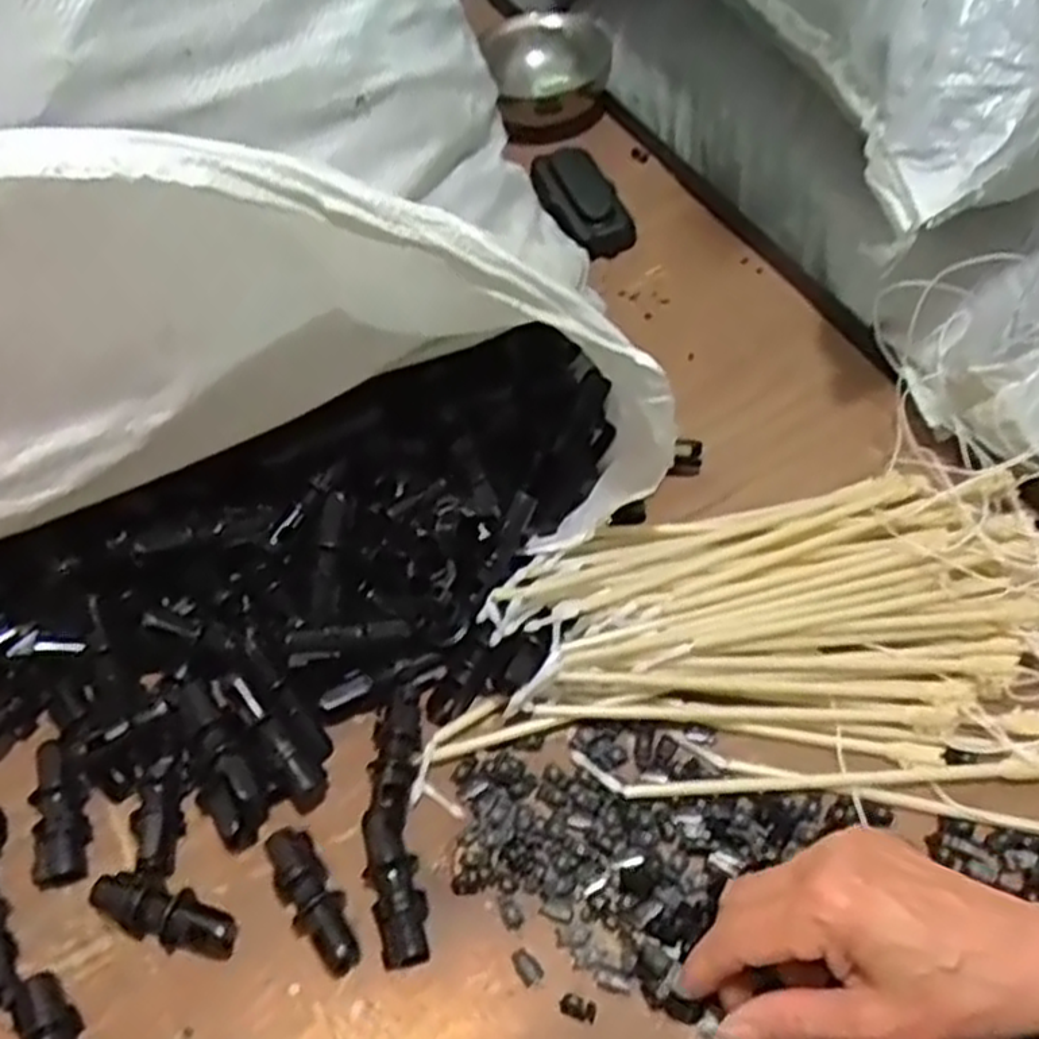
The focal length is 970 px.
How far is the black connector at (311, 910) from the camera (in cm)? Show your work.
Opposite edges: (275, 831), (350, 970)
Physical span: about 7.1 cm
Span in pixels = sqrt((350 - 275)^2 + (970 - 831)^2) = 158 px
Distance = focal length * physical span / span in pixels = 970 * 7.1 / 158 = 43.6 cm
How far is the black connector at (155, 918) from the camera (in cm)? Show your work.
Opposite edges: (89, 893), (236, 937)
Physical span: about 6.8 cm
Span in pixels = sqrt((236 - 89)^2 + (937 - 893)^2) = 153 px
Distance = focal length * physical span / span in pixels = 970 * 6.8 / 153 = 43.1 cm
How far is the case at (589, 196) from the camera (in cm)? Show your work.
Opposite edges: (546, 153), (621, 252)
Physical span: about 9.1 cm
Span in pixels = sqrt((621 - 546)^2 + (252 - 153)^2) = 124 px
Distance = focal length * physical span / span in pixels = 970 * 9.1 / 124 = 71.2 cm
